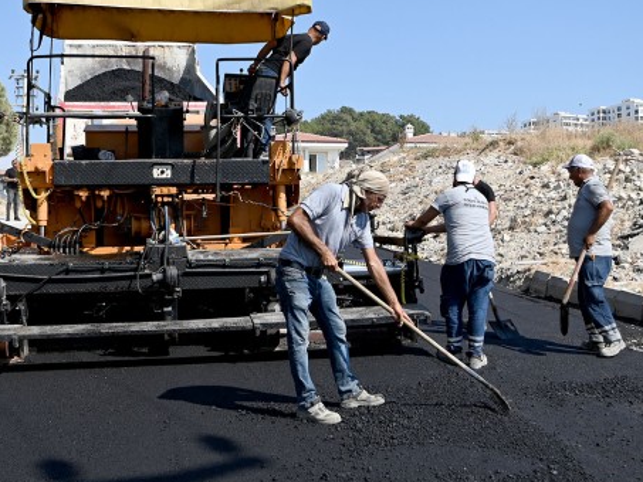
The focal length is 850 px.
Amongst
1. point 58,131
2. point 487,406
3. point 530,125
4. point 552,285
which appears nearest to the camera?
point 487,406

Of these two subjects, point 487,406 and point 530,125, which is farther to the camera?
point 530,125

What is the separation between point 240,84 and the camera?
7684 mm

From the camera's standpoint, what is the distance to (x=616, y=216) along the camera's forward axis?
14.9 meters

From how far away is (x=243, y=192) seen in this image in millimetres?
7371

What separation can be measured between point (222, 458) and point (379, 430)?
96 cm

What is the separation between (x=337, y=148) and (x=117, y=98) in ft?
155

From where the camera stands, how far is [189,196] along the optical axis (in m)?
6.85

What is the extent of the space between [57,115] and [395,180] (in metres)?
22.9

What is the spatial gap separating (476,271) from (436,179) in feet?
65.4

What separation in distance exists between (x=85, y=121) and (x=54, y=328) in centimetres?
257

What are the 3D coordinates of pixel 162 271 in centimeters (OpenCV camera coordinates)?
(-113, 22, 601)

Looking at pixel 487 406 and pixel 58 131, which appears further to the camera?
pixel 58 131

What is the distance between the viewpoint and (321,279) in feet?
17.1

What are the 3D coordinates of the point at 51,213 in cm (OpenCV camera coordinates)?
(-229, -24, 710)

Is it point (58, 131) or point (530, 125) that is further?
point (530, 125)

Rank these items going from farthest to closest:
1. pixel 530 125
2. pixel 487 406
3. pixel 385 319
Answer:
pixel 530 125, pixel 385 319, pixel 487 406

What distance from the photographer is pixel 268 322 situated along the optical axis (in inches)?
238

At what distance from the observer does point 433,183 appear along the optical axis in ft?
84.5

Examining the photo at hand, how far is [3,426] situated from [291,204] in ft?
11.4

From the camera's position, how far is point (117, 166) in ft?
21.7

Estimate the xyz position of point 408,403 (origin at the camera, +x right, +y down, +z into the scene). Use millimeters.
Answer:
(531, 1004, 5348)

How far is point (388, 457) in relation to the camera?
4364mm
